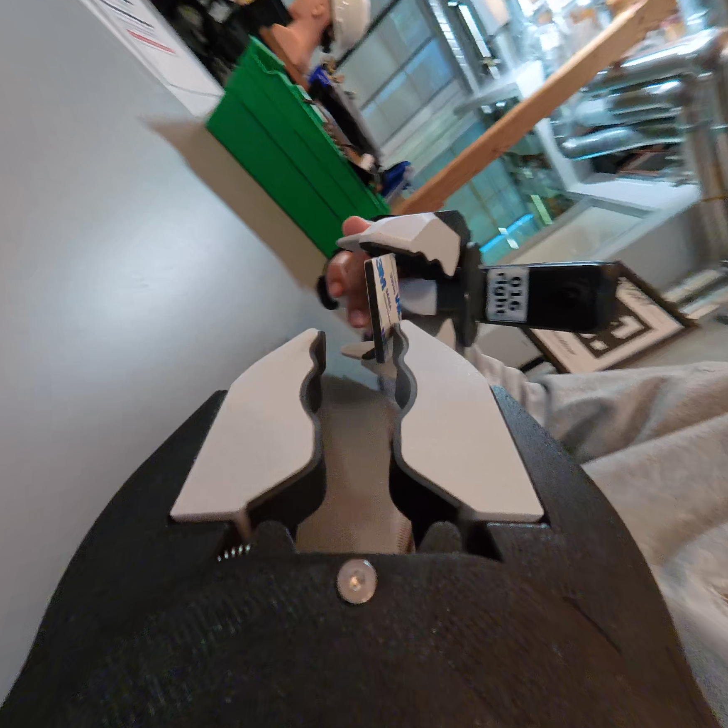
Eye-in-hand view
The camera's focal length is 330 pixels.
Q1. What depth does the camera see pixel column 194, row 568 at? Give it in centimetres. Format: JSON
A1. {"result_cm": 5.6}

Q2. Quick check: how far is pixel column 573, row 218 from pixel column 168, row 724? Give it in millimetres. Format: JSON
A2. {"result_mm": 4528}

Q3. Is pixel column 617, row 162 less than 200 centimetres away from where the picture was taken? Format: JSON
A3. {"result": false}

